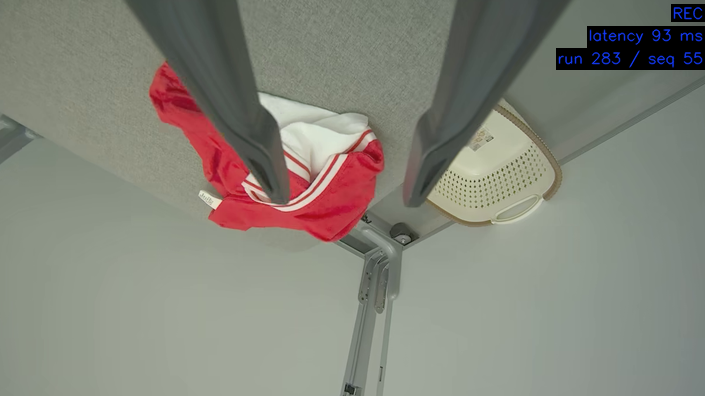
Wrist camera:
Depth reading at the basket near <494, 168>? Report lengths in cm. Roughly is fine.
65
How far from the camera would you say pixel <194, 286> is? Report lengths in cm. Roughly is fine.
65
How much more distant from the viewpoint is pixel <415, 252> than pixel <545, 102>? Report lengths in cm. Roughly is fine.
27
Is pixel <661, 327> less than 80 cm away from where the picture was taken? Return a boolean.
True
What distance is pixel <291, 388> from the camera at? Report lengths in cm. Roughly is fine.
65
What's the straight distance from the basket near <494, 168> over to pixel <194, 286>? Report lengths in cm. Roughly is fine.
74
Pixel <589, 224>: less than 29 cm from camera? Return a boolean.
False
